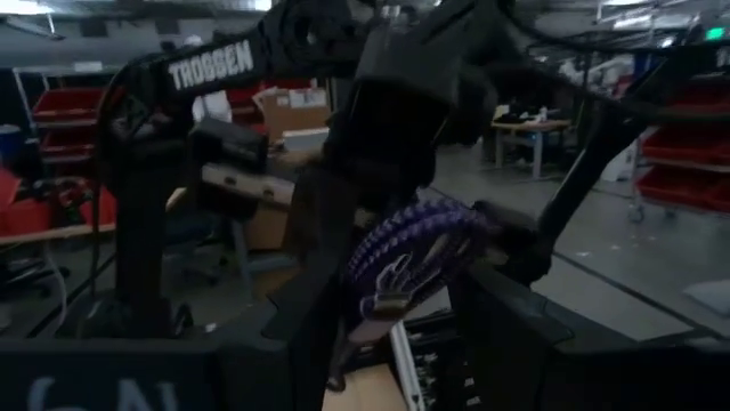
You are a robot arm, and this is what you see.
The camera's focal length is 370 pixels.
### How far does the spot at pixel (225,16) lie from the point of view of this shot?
171.6 inches

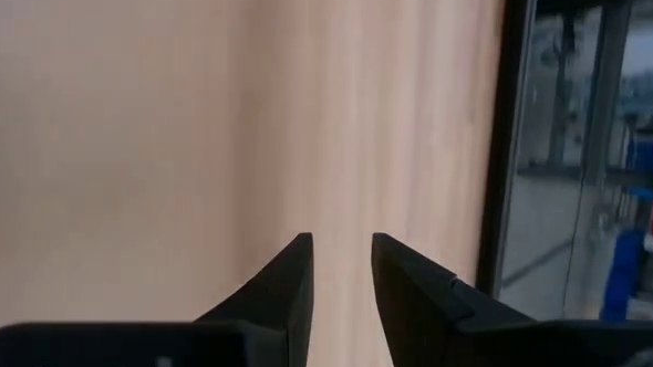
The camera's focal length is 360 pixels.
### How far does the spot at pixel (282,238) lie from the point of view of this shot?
7.5 inches

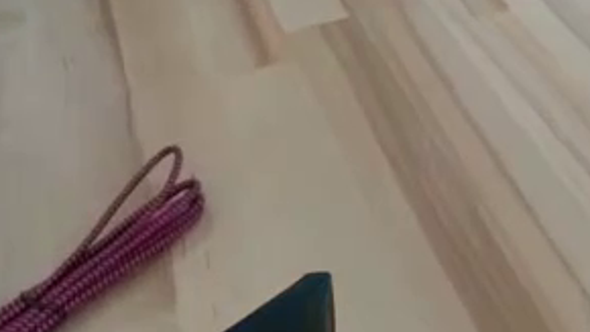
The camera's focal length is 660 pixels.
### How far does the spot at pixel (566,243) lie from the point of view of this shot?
11.0 inches

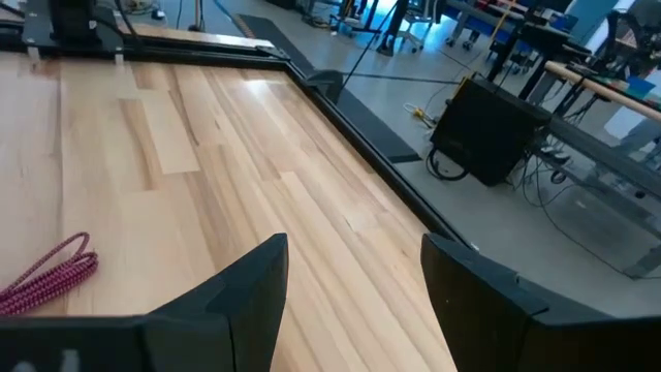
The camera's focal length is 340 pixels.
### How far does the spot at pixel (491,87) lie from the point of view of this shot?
91.8 inches

